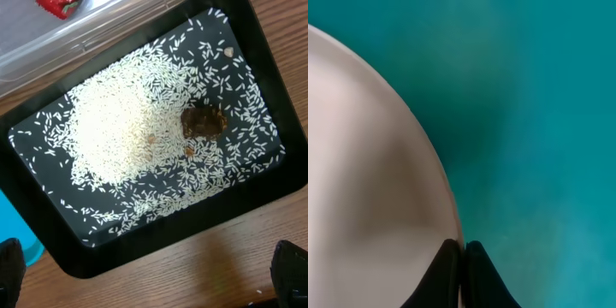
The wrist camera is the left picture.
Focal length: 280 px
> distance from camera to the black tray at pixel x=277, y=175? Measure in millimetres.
280
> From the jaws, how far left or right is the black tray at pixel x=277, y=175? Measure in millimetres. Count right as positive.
+132
